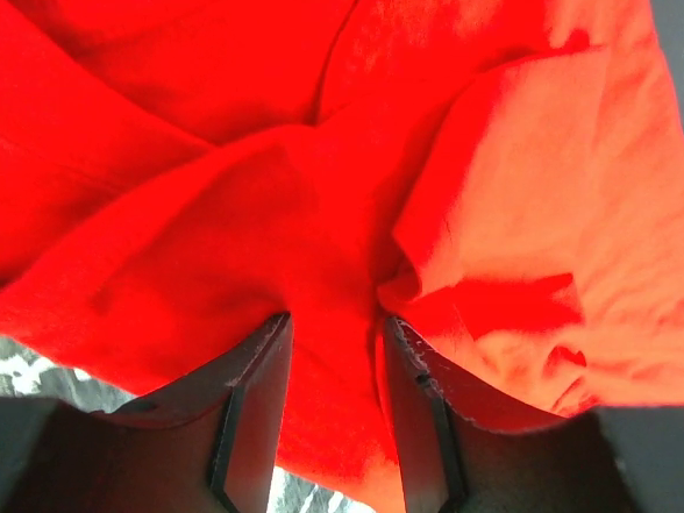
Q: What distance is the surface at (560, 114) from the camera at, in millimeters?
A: roughly 155 mm
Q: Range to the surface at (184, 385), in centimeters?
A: roughly 8.4 cm
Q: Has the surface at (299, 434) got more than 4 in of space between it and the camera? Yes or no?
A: yes
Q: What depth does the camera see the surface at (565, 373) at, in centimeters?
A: roughly 21.2 cm
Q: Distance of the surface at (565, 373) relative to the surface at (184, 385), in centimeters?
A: roughly 18.9 cm
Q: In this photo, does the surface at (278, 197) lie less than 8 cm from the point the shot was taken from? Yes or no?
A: no
